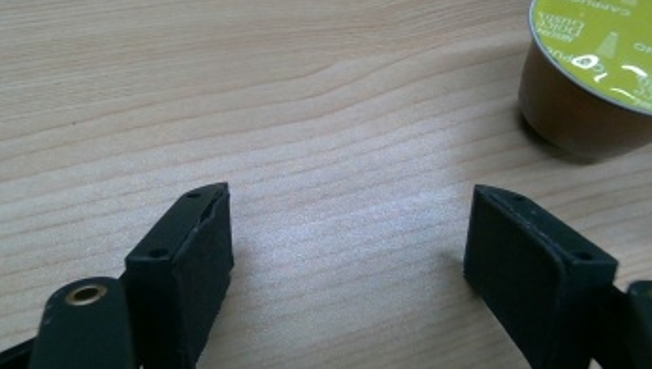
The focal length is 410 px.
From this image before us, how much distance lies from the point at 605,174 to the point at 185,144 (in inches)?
5.06

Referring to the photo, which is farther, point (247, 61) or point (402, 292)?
point (247, 61)

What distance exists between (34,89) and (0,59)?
0.075 ft

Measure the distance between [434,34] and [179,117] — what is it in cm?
9.8

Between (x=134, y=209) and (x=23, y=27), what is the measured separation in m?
0.098

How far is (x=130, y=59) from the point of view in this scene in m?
0.143

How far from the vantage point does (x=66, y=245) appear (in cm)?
10.6

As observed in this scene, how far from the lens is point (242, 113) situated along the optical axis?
0.434 feet

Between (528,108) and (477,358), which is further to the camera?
(528,108)

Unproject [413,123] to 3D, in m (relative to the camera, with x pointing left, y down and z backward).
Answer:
(-0.028, -0.020, -0.133)

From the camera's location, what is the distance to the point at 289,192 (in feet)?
0.387

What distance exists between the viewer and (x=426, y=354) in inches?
3.82

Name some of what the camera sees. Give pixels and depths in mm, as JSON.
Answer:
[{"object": "green-topped capsule", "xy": [619, 53], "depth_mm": 99}, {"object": "table", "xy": [193, 78], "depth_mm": 139}]

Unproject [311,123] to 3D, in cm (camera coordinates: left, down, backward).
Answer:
(0.5, -2.0, -13.1)

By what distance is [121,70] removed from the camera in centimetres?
14.0

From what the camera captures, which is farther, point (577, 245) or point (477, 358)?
point (477, 358)

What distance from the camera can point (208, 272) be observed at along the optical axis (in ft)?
0.250

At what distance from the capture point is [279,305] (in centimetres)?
10.1
